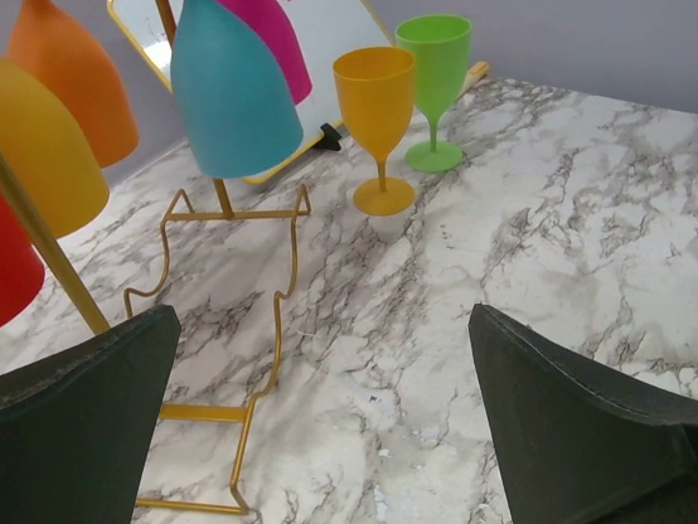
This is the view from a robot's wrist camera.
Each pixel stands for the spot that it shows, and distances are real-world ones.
est. distance the point at (684, 154) to the point at (503, 160) - 21cm
the point at (285, 328) z-depth - 47cm
the point at (654, 63) depth (from camera) - 68cm
distance camera to the point at (461, 389) - 40cm
estimated depth of the point at (606, 214) - 54cm
